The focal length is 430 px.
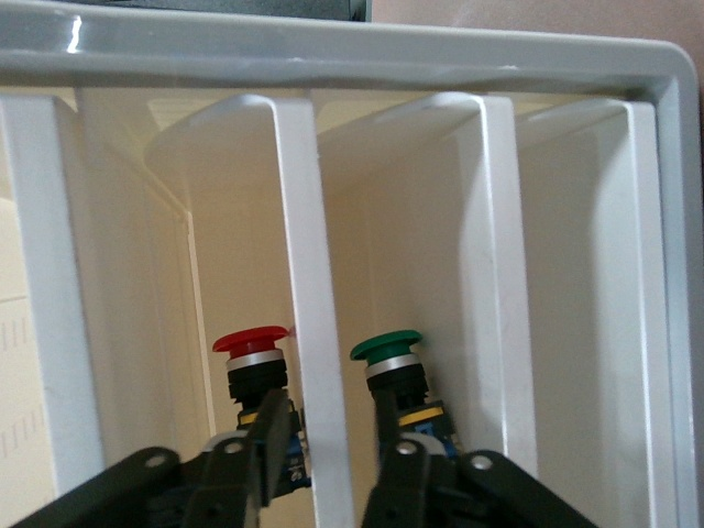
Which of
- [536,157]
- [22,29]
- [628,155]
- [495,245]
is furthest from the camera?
[536,157]

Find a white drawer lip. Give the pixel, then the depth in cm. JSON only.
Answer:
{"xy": [314, 319], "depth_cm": 12.5}

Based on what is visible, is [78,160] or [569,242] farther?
[569,242]

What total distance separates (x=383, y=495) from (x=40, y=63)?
0.128 meters

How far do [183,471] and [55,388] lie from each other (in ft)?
0.127

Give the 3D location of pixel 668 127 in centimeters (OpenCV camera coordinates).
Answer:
(11.8, -5.3, 15.9)

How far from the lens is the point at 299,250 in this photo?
0.123 meters

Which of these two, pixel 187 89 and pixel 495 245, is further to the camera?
pixel 495 245

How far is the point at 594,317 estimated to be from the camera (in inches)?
7.42

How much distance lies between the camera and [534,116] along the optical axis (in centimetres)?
17.2

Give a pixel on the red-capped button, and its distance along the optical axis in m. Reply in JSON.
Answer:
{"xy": [250, 343], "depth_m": 0.196}

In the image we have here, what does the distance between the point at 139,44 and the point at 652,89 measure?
17.4cm

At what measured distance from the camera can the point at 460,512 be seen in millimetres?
106

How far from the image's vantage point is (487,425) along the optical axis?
15.7cm

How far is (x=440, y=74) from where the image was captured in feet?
0.434

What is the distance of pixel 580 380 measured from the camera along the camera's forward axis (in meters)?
0.200

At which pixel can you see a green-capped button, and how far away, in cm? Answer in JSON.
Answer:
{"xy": [384, 350], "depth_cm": 20.7}

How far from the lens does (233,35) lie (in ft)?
0.365

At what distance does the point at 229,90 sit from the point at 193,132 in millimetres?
32

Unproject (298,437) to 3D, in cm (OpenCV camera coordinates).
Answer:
(-2.4, 7.0, 17.7)
